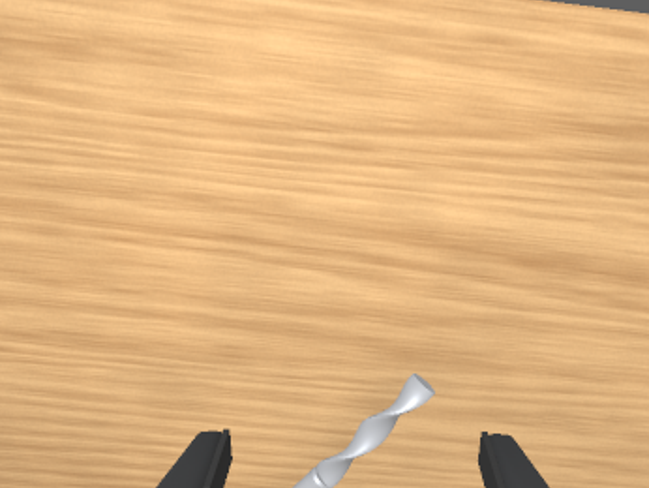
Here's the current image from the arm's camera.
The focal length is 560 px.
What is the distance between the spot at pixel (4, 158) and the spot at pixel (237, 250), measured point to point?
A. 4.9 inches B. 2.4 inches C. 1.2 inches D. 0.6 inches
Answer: B
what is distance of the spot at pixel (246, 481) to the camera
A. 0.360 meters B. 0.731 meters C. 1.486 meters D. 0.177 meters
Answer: D
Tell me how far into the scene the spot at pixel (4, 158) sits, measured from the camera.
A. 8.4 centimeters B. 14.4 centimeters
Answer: B
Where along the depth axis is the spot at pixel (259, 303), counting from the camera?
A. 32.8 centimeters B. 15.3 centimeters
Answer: B
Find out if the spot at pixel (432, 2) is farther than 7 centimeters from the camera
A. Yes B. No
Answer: A
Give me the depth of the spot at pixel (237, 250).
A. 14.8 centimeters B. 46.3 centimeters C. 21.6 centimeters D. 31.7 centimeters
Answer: A
